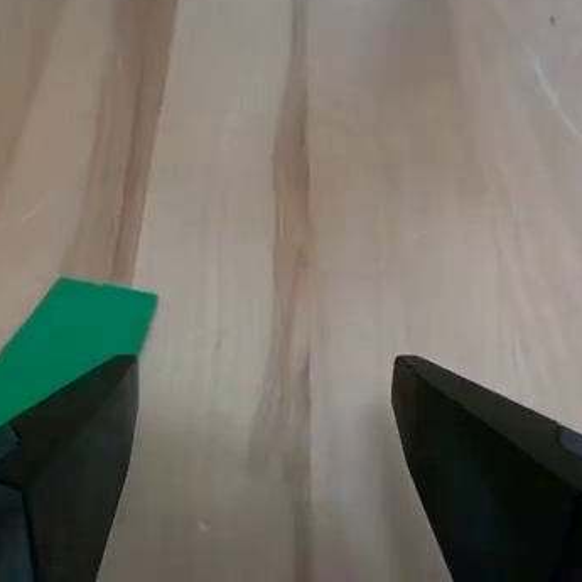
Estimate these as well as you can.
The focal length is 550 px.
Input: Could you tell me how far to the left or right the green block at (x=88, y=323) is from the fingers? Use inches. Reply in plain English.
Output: 1.7 in left or so.
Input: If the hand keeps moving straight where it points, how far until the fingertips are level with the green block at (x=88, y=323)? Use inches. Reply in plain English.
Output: That'd be 1.2 in.
